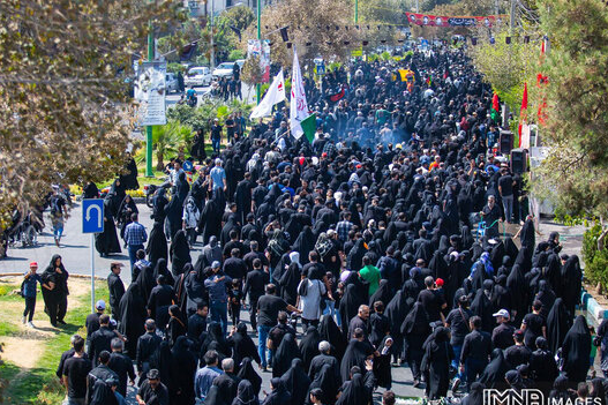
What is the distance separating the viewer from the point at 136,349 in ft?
45.7

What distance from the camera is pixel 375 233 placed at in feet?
60.0

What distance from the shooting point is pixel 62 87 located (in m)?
7.54

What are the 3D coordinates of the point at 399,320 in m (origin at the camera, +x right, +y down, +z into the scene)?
(1.26, 1.54, 14.79)

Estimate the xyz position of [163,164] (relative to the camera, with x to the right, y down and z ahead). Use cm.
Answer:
(-408, -110, 3272)

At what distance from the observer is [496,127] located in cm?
3651

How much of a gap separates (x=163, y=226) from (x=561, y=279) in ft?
24.0

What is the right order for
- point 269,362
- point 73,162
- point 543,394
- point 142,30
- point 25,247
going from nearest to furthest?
point 142,30 < point 73,162 < point 543,394 < point 269,362 < point 25,247

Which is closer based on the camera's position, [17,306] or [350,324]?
[350,324]

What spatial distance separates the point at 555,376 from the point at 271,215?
833 centimetres

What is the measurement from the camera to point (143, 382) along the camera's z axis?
38.5 feet

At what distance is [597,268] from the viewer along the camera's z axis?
65.3 ft

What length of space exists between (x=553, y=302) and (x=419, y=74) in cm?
4396

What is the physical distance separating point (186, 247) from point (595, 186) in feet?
22.4

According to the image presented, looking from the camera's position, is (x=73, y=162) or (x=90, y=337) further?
(x=90, y=337)

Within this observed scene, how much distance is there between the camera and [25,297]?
1652cm

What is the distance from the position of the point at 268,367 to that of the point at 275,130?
18573 mm

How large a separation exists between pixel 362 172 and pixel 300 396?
12.7m

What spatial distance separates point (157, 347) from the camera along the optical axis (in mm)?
12537

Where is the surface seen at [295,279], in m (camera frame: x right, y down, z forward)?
(-0.12, 1.12, 16.34)

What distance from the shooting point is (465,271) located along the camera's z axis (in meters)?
17.2

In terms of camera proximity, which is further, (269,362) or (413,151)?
(413,151)

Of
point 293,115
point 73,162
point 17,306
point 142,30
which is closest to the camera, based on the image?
point 142,30
